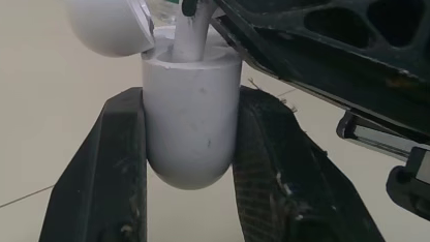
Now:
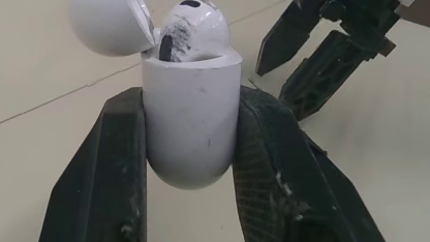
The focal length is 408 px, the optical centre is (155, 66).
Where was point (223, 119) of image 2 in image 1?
moved
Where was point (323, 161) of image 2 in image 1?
on the gripper
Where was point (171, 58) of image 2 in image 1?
moved
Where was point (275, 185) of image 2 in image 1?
on the gripper
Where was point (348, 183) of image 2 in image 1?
on the gripper
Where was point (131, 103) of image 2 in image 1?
on the gripper
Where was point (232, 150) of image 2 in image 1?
on the gripper
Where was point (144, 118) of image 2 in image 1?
on the gripper
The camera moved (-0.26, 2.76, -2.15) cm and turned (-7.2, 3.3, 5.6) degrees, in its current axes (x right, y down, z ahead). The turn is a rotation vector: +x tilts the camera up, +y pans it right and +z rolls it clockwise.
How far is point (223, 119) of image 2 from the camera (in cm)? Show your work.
Same point in image 1: it moved, so can't triangulate
Depth ≈ 7.9 cm
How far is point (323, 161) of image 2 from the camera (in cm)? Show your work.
Same point in image 1: it moves with the camera, so can't triangulate
Depth ≈ 6.7 cm
